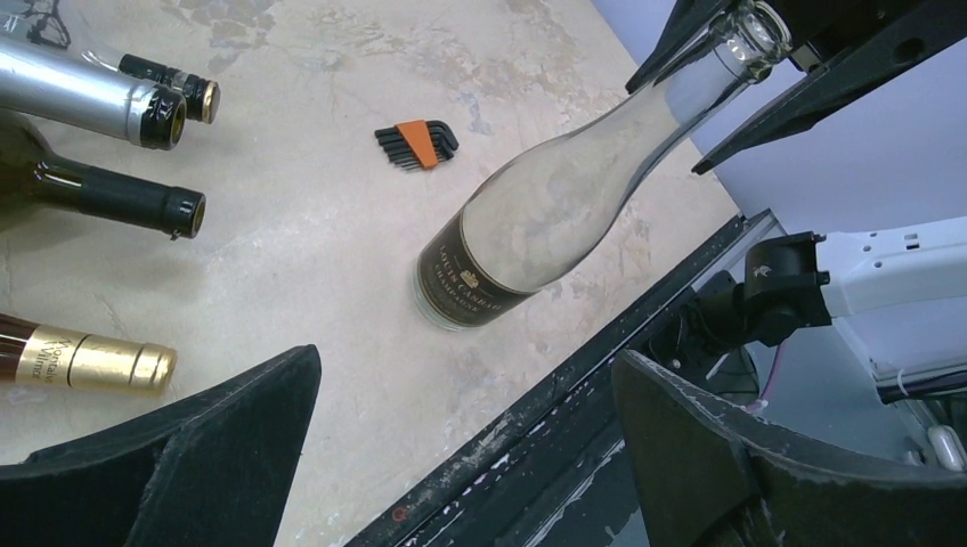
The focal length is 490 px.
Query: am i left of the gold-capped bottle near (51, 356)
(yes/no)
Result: No.
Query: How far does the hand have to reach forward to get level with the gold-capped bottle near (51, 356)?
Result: 2.0 inches forward.
